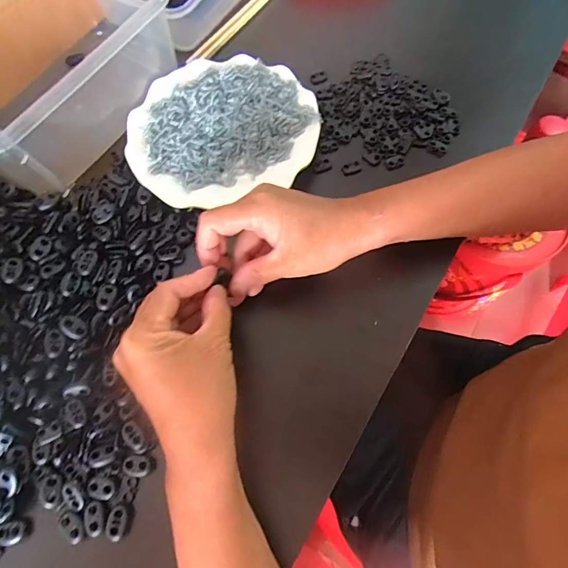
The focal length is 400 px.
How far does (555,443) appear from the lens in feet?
0.78

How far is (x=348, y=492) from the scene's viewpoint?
42.0 centimetres

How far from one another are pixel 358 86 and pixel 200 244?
0.27 m

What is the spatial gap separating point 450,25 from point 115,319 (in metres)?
0.60

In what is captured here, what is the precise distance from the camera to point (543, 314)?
3.753ft

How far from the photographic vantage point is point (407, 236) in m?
0.31

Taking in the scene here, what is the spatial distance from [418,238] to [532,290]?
1003 mm

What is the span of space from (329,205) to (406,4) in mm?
447

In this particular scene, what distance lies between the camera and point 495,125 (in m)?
0.72

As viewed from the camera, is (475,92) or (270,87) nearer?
(270,87)

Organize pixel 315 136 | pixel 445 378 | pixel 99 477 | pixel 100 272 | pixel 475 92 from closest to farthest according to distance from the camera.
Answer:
pixel 99 477 < pixel 100 272 < pixel 315 136 < pixel 445 378 < pixel 475 92

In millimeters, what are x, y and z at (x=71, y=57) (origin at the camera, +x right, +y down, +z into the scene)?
(-248, -264, 467)

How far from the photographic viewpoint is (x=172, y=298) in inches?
10.54

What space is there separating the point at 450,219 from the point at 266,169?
0.17 metres

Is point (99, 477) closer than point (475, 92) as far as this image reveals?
Yes

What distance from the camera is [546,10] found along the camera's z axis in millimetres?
513

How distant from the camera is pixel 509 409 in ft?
1.05

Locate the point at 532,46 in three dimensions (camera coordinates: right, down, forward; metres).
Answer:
(0.355, -0.339, 0.572)

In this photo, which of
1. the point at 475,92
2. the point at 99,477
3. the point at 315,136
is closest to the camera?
the point at 99,477

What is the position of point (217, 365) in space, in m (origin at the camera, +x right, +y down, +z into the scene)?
(-0.044, 0.053, 0.264)

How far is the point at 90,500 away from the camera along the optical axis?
0.929ft

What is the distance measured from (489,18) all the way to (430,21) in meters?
0.08

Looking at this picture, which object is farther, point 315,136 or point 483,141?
point 483,141
